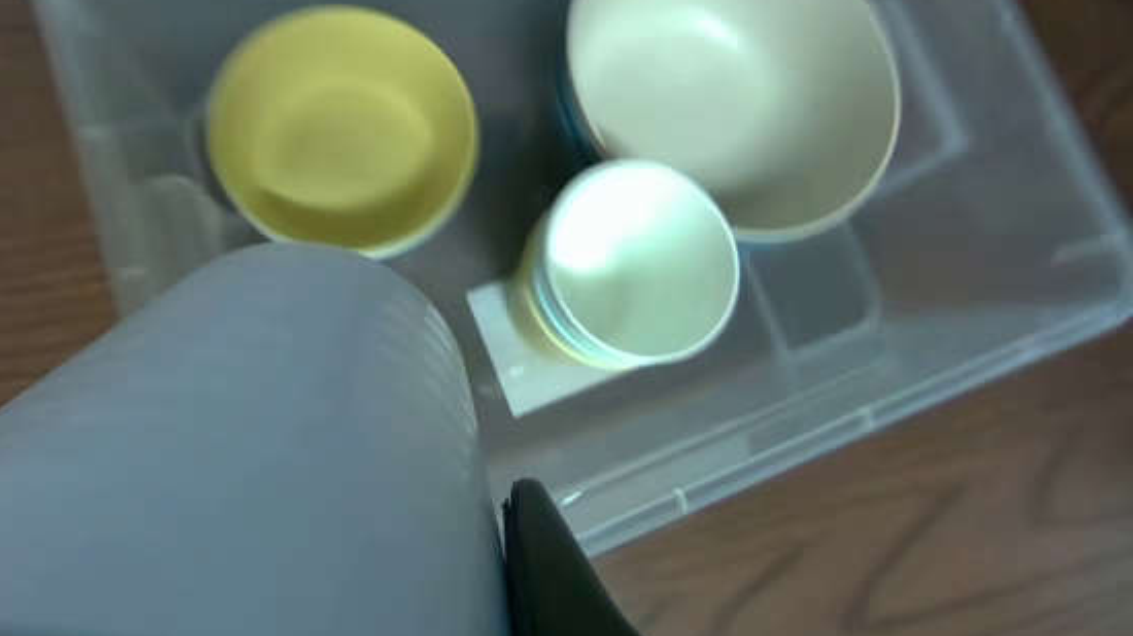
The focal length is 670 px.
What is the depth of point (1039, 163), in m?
0.299
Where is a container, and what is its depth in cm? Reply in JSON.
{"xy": [948, 252], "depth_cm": 37.6}
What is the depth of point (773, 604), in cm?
36.1
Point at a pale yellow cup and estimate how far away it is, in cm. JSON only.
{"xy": [342, 122], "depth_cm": 34.8}
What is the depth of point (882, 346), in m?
0.400
